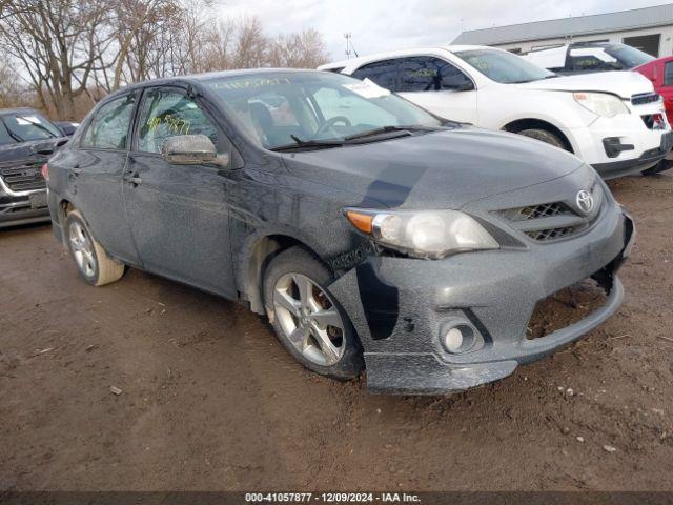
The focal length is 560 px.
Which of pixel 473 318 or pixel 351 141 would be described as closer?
pixel 473 318

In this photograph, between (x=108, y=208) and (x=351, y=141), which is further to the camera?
(x=108, y=208)

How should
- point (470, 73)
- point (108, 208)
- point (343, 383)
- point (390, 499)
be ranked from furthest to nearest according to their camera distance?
point (470, 73) > point (108, 208) > point (343, 383) > point (390, 499)

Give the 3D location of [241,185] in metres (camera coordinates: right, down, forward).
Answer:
(-0.52, -0.36, 3.04)

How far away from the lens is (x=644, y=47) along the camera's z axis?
43.2 meters

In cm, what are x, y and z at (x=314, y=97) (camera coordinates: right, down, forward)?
(-14, -104, 376)

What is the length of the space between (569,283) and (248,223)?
5.31 ft

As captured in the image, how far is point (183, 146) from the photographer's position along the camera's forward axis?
3107 millimetres

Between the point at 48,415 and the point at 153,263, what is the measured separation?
1268mm

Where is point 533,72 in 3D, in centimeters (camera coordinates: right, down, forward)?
(247, -226, 704)

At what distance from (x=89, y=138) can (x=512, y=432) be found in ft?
13.1

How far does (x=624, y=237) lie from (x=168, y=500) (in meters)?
2.52

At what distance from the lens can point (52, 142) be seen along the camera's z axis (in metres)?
8.25

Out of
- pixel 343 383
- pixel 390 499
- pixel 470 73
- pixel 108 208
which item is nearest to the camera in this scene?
pixel 390 499

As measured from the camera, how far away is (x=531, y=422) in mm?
2521

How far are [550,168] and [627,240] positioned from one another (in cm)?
63

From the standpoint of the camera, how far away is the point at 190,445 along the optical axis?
2.61 m

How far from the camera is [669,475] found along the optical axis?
2.14 m

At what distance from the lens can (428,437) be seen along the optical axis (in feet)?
8.25

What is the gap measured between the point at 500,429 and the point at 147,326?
2.59 m

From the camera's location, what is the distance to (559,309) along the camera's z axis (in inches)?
115

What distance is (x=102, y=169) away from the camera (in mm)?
4262

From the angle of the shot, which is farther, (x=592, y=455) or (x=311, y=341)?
(x=311, y=341)
